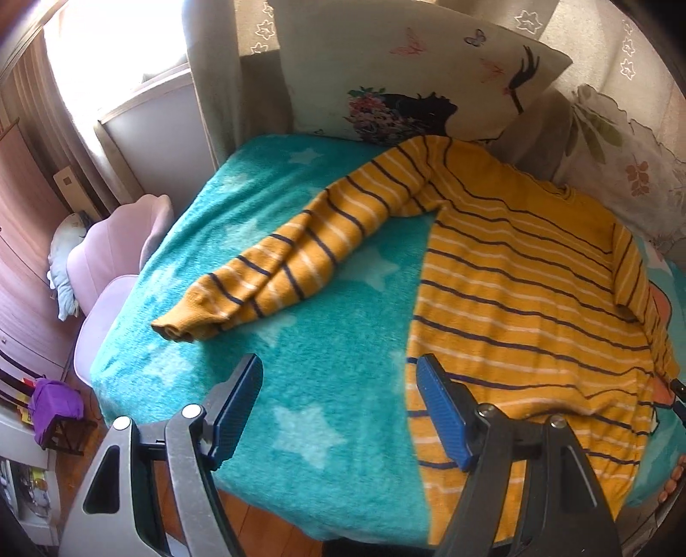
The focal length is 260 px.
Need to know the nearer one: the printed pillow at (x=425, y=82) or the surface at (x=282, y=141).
printed pillow at (x=425, y=82)
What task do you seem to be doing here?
Handling a shirt, perhaps folding it.
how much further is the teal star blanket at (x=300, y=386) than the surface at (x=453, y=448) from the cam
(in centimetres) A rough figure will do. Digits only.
14
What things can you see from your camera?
I can see a striped mustard shirt, a teal star blanket, printed pillows, curtains, a bright window, a pink chair, a purple cloth and two grippers.
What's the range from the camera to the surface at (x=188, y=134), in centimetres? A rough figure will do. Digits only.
57
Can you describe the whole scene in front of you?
I see a bed covered with a teal, star-patterned blanket, with a mustard shirt with dark and pale stripes spread out on it and printed pillows behind. On the left there is a pink chair near a bright window, and a wooden floor shows below. Two dark grippers with blue pads reach in from the bottom of the view.
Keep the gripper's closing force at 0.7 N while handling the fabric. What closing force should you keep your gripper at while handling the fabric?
I should keep the closing force at 0.7 N.
